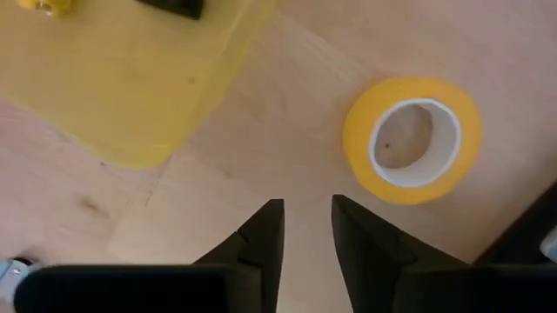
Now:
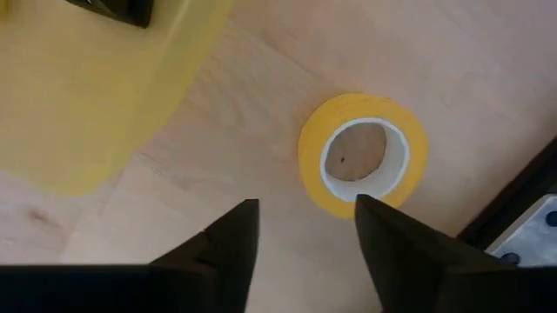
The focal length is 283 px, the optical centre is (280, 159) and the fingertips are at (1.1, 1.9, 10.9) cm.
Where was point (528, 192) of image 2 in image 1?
out of view
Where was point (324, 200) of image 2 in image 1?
[376, 186]
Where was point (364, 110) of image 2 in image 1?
[414, 91]
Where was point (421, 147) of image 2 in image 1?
[474, 129]
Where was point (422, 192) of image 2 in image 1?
[472, 179]
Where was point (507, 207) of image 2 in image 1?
out of view
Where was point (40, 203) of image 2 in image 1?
[91, 192]
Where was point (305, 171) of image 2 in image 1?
[353, 157]
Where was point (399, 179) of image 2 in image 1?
[449, 163]
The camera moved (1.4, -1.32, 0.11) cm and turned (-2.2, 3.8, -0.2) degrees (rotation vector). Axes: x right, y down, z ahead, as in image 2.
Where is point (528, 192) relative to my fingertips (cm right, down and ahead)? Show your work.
Match in image 1: out of view, so can't triangulate
Depth by eye: about 15.0 cm
Right of the camera: about 13.4 cm
Down from the camera: about 1.8 cm
Offset = (right, down, depth) - fingertips = (13.4, 1.8, 15.0) - (1.1, 1.9, 10.9) = (12.3, -0.1, 4.1) cm
Between the fingers? no
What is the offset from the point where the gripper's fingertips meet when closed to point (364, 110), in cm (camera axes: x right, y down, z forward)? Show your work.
Match in image 1: (414, 91)
Lens distortion: small
With the camera's turn undone = (414, 91) rotated by (2.2, -3.8, 0.2) degrees = (393, 82)
Parallax in x = 393 - 364 = 29 px
Pixels from centre = 393 - 280 = 113 px
Depth = (focal length * move right - pixels from centre * move ahead) / parallax = (283 * 1.4 - 113 * 0.11) / 29 = (396.2 - 12.43) / 29 = 383.77 / 29 = 13.2 cm
Right of the camera = (x - centre x) * depth / focal length = (364 - 280) * 13.2 / 283 = 3.9 cm
Down from the camera = (y - centre y) * depth / focal length = (110 - 159) * 13.2 / 283 = -2.3 cm
Offset = (right, down, depth) - fingertips = (3.9, -2.3, 13.2) - (1.1, 1.9, 10.9) = (2.8, -4.2, 2.3) cm
Between the fingers? no
